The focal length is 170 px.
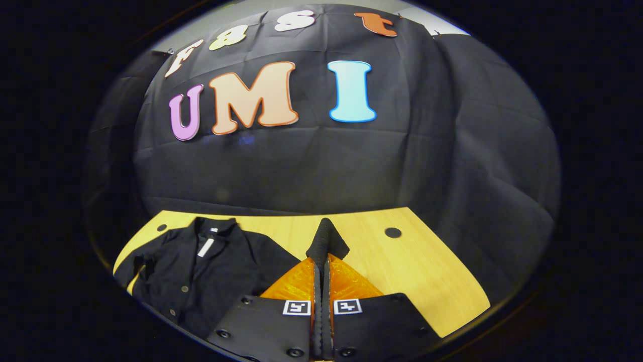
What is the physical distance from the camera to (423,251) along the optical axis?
13.97 inches

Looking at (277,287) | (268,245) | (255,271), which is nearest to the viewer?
(277,287)

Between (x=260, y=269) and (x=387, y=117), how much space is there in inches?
25.96

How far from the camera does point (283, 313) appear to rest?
0.056 meters

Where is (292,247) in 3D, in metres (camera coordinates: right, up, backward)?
(-0.068, -0.146, -0.402)

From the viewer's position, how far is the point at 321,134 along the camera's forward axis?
0.543m

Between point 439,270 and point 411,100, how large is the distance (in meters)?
0.654

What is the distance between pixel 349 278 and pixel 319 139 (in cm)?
53.9

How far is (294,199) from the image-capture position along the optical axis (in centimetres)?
65.6

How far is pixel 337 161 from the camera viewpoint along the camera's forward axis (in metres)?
0.584

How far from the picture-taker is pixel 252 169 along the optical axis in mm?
602

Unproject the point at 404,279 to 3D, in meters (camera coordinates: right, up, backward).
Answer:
(0.185, -0.202, -0.282)

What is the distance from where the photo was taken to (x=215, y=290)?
242mm

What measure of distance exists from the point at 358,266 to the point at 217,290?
32.4cm

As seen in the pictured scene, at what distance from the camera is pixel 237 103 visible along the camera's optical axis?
0.483 metres

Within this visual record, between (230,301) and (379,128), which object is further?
(379,128)

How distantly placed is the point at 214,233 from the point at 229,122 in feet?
1.530

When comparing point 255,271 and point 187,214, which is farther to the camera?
point 187,214

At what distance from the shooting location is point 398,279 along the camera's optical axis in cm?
28.5

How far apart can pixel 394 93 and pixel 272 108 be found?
0.455 metres

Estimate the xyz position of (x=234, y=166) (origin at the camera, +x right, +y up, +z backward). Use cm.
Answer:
(-34.1, 14.2, -59.7)

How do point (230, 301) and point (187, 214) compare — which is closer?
point (230, 301)

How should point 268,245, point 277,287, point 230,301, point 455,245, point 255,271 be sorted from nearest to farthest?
point 277,287 → point 230,301 → point 255,271 → point 268,245 → point 455,245
